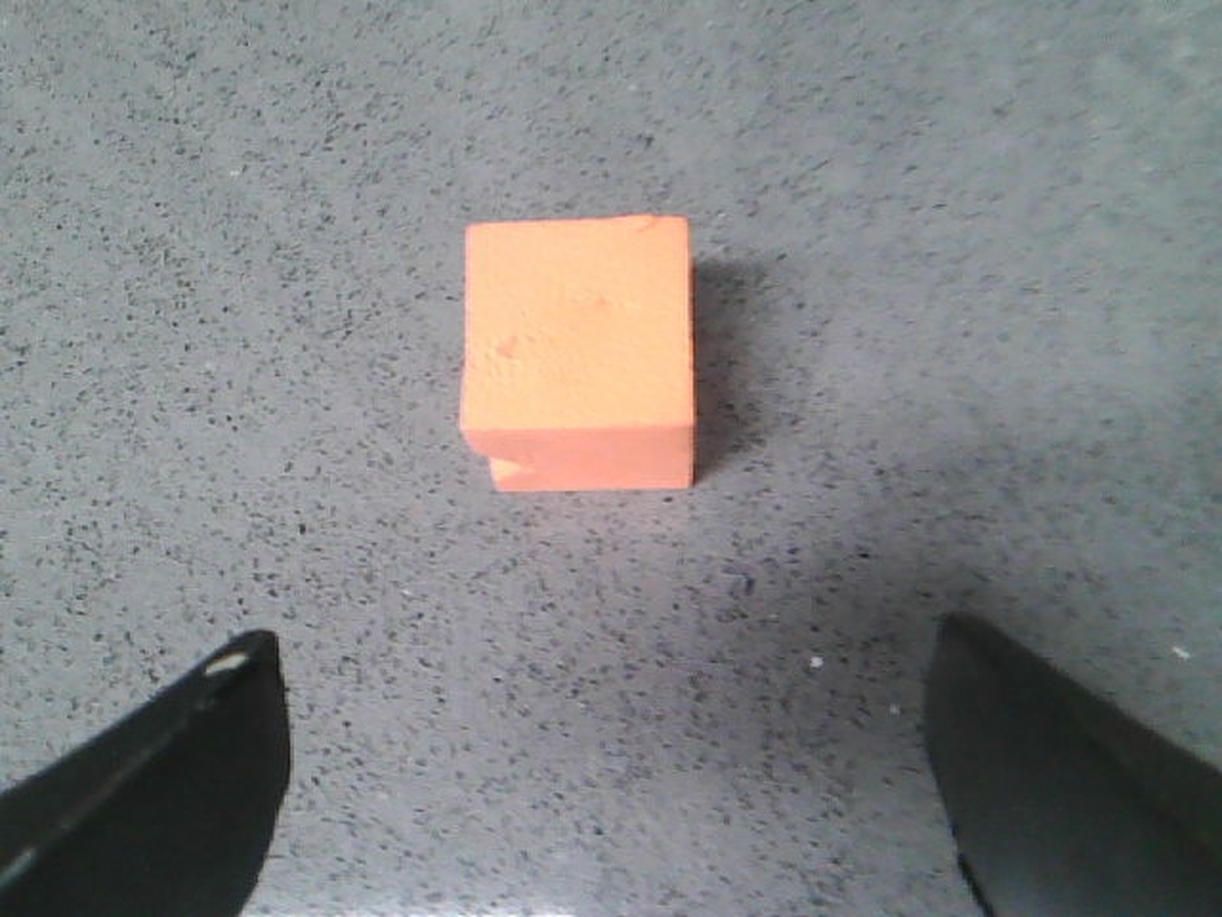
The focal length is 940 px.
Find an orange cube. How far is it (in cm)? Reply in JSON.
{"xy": [579, 392], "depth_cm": 23.7}
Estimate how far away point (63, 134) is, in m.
0.35
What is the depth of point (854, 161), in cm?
32.6
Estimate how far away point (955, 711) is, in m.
0.11
